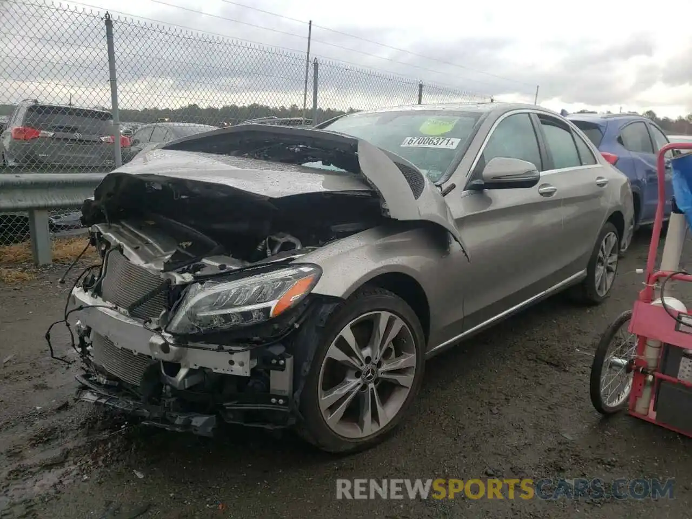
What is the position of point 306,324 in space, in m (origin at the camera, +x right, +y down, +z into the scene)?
(-0.16, 0.26, 2.26)

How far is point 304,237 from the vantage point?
2.57 m

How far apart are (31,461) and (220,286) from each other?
50.7 inches

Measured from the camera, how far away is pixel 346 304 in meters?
2.39

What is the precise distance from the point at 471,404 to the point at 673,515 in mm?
1096

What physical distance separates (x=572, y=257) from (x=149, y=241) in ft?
10.2

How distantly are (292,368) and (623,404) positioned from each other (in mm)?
2016

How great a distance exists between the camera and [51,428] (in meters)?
2.80

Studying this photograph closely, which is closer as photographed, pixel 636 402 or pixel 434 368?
pixel 636 402

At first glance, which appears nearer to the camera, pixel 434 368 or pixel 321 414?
pixel 321 414

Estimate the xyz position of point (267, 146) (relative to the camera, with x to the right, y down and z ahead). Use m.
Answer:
(-0.46, -0.66, 3.23)

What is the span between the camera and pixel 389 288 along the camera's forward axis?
109 inches

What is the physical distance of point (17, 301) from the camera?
4.58 metres

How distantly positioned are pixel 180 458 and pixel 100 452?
0.39 meters

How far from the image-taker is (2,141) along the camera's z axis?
5.91m

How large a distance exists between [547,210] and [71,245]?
4.99m

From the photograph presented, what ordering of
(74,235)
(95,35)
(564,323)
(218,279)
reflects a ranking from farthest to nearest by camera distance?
(74,235)
(95,35)
(564,323)
(218,279)

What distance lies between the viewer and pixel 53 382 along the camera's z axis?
3297mm

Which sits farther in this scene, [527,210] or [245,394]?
[527,210]

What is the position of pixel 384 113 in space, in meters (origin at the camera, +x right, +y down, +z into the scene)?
(0.28, -1.07, 4.05)

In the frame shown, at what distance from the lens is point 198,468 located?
2.49 meters

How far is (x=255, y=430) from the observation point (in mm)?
2795

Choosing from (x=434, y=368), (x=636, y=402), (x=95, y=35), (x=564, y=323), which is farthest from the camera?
(x=95, y=35)
